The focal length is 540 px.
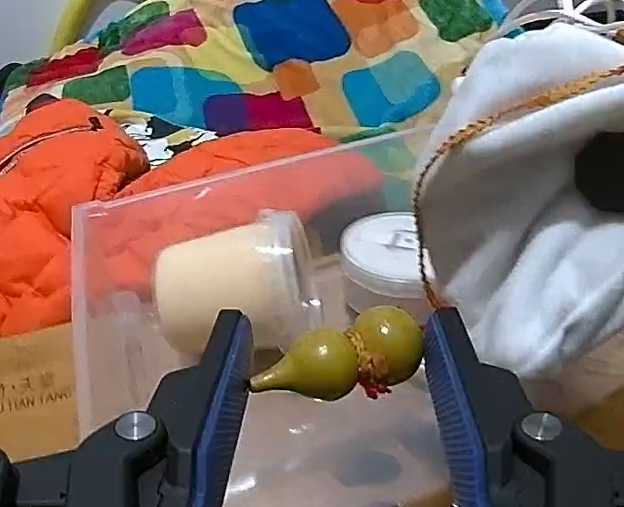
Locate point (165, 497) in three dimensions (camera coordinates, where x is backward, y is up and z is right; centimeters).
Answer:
(-7.3, -3.7, -2.2)

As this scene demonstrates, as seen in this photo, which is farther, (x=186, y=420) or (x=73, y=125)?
(x=73, y=125)

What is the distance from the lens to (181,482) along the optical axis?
2.97 inches

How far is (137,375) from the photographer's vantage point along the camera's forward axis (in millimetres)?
247

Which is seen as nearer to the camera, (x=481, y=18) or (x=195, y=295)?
(x=195, y=295)

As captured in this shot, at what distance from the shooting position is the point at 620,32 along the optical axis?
0.11 m

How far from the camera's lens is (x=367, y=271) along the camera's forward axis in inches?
10.06

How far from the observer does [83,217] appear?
236 mm

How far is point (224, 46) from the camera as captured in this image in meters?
0.77

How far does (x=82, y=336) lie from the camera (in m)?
0.18

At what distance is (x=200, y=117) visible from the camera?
27.42 inches

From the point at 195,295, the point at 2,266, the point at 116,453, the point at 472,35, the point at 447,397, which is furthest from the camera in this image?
the point at 472,35

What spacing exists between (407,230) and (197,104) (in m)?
0.51

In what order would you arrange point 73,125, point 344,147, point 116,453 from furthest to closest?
point 73,125 → point 344,147 → point 116,453

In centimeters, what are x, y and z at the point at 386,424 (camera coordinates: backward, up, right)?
(-23.1, -7.7, 3.2)

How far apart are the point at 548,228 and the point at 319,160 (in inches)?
6.45

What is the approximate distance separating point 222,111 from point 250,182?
1.586 feet

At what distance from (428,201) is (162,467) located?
0.09 metres

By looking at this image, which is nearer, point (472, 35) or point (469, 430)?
point (469, 430)

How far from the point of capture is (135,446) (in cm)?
7.7

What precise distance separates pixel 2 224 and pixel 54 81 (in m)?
0.50

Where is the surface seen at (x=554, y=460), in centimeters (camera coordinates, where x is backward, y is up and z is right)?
(-7.0, -3.2, 3.5)

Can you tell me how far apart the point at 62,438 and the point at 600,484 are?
241 millimetres
